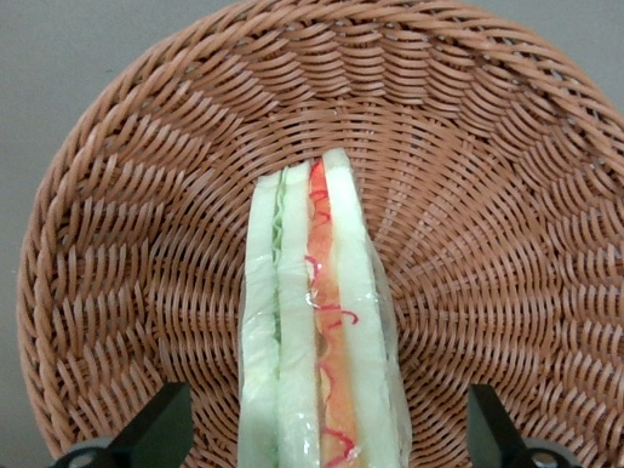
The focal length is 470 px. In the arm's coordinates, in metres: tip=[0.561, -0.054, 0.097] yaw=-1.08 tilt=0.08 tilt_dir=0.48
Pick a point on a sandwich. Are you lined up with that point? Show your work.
Sandwich: pixel (324, 357)
Going straight down, the gripper lands at: (333, 392)
Gap right in the picture ≈ -0.002 m
Gap up in the picture ≈ 0.015 m
Picture right, in the arm's axes = (cos(yaw), sin(yaw)) = (cos(-1.08), sin(-1.08)) = (0.471, -0.882)
Picture up, in the arm's axes = (-sin(yaw), cos(yaw)) = (0.882, 0.471)
Move = gap right · picture right + gap up · picture up = -0.002 · (0.471, -0.882) + 0.015 · (0.882, 0.471) = (0.012, 0.009) m
Goal = tip + move = (0.561, -0.054) + (0.012, 0.009) = (0.573, -0.045) m
Distance to move = √(0.012² + 0.009²) = 0.015 m
Lined up (within 0.02 m)? 0.015 < 0.02, so yes
